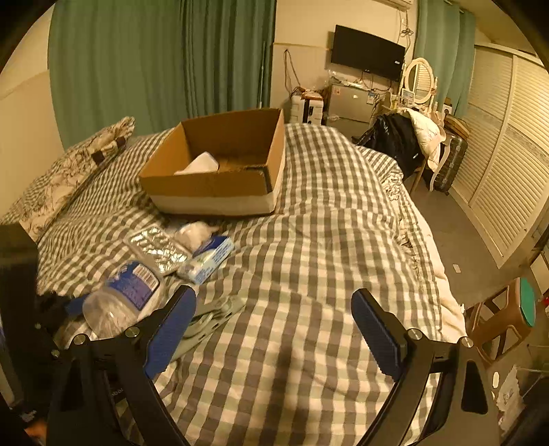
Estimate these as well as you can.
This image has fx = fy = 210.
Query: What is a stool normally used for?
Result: Sitting on
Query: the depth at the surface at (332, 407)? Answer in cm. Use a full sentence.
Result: Relative to the camera, the surface at (332, 407) sits at a depth of 10.6 cm.
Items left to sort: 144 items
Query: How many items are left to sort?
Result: There are 144 items left to sort.
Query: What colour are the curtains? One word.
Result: Green
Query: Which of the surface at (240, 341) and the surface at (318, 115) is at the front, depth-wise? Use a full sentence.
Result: Of the surface at (318, 115) and the surface at (240, 341), the one nearer the lens is the surface at (240, 341).
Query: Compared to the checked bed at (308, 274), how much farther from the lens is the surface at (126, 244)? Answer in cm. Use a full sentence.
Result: The distance from the camera to the surface at (126, 244) minus the distance to the checked bed at (308, 274) comes out to 3.7 cm.
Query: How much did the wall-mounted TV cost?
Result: I can't tell the TV's price from the photo.
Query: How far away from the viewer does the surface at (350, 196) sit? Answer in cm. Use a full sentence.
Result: From the lens, the surface at (350, 196) is about 32.5 cm away.
